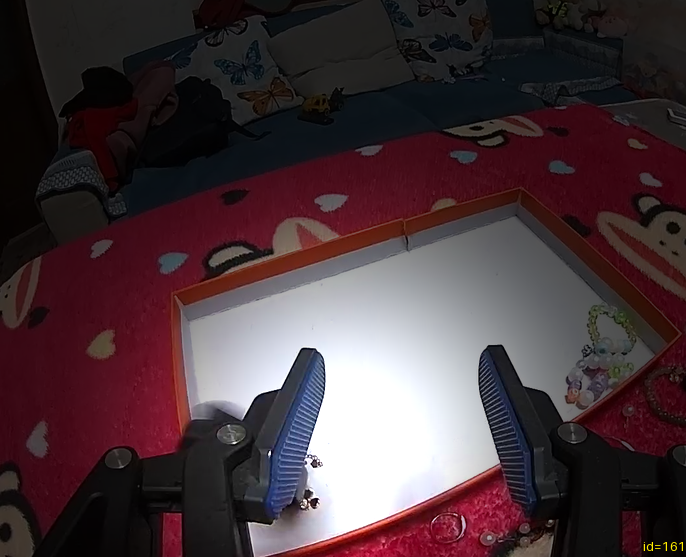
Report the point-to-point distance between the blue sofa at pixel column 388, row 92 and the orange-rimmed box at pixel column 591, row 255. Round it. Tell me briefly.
approx 148 centimeters
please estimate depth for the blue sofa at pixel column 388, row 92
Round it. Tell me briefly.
154 centimeters.
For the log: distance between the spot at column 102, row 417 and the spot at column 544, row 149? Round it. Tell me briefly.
Looks like 52 centimeters.
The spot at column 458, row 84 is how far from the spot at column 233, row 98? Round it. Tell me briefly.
Somewhere around 94 centimeters.
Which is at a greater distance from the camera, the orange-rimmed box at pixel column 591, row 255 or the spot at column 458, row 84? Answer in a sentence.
The spot at column 458, row 84 is the farther one.
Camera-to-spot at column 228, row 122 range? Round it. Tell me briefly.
About 123 centimeters.
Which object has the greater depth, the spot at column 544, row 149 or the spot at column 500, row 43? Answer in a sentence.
I think the spot at column 500, row 43.
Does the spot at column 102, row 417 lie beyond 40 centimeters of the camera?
no
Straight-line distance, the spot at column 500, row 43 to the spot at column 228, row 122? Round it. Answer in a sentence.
It comes to 157 centimeters.
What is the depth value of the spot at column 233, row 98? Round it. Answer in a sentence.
That's 142 centimeters.
